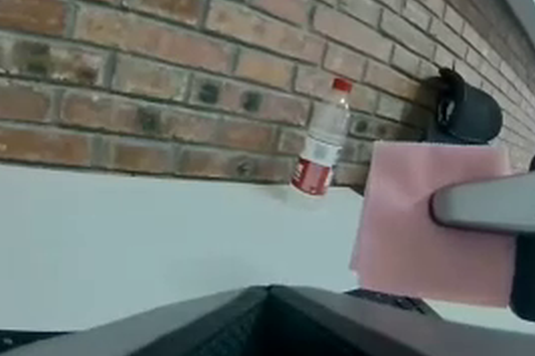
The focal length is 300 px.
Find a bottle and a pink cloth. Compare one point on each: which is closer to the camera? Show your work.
Bottle: pixel (324, 137), depth ≈ 47.5 cm
Pink cloth: pixel (405, 256), depth ≈ 17.3 cm
Comparison: 17.3 < 47.5
Answer: pink cloth
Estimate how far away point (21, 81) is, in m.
0.339
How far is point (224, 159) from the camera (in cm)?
52.8
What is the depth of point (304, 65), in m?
0.545
